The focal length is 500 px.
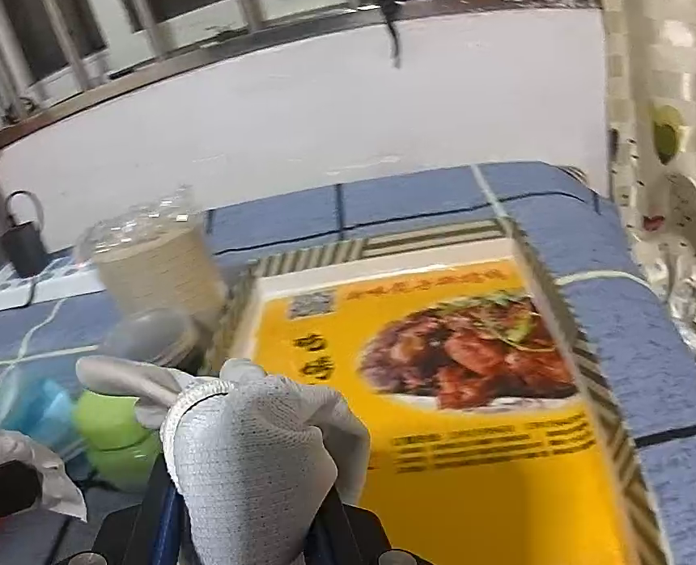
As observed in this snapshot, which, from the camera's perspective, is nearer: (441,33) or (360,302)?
(360,302)

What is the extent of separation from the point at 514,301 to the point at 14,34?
936 millimetres

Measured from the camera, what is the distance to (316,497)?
0.307 feet

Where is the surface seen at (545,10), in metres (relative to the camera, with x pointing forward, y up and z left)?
(0.547, 0.356, -0.276)

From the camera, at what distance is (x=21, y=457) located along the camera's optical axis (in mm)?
147

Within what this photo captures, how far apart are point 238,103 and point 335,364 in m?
0.461

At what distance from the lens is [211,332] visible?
339 millimetres

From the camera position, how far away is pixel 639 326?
0.301m

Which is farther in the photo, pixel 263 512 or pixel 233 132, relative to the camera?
pixel 233 132

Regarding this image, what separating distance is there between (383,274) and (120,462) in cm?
25.5

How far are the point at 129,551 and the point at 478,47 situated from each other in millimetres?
661

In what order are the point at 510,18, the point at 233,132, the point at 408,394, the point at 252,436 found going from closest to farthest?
the point at 252,436
the point at 408,394
the point at 510,18
the point at 233,132

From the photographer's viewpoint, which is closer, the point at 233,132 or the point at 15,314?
the point at 15,314

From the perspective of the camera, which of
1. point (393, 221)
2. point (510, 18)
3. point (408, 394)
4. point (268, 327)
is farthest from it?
point (510, 18)

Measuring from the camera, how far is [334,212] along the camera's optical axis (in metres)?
0.548

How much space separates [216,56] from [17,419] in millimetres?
536

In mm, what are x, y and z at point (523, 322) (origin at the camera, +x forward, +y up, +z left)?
(329, -25, -122)

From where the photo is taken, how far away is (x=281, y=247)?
514 millimetres

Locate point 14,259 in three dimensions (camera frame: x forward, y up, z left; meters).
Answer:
(0.535, 0.041, 0.423)

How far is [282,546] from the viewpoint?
91mm

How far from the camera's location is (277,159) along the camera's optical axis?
0.684 meters

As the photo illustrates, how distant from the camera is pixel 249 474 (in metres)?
0.086
